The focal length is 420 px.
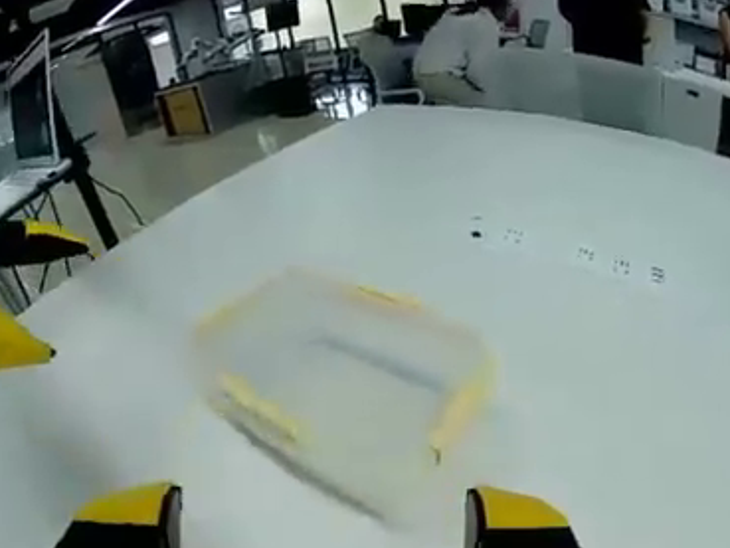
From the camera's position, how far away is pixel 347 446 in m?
0.258

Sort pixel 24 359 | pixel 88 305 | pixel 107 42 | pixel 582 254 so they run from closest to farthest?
1. pixel 24 359
2. pixel 582 254
3. pixel 88 305
4. pixel 107 42

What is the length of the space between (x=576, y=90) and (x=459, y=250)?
2.260ft

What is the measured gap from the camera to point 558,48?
3709mm

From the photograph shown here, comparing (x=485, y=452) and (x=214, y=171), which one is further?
(x=214, y=171)

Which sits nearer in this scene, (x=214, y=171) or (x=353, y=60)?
(x=214, y=171)

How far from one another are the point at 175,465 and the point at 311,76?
5.293 metres

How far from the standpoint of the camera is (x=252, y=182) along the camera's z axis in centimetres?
70.0

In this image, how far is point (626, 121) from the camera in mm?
779

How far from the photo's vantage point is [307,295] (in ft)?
1.319

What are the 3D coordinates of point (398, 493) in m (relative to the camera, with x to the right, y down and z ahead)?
(0.023, 0.130, 0.224)

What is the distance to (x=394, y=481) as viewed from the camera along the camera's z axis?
23.1 cm

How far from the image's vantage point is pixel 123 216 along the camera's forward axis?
2.811 meters

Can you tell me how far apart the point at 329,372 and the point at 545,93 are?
882mm

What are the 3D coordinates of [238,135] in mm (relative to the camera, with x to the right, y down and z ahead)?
(-1322, -1497, 4139)

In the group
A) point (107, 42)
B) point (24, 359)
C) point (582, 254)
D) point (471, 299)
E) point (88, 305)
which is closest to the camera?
point (24, 359)

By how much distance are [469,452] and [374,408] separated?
0.074 meters

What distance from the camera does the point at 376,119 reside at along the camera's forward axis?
971 millimetres

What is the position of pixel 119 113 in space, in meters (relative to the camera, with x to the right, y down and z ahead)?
(-3.524, -2.424, 5.032)

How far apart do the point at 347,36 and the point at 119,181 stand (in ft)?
11.253

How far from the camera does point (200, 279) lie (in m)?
0.455

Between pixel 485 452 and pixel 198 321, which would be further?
pixel 198 321

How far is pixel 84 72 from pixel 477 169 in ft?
20.563
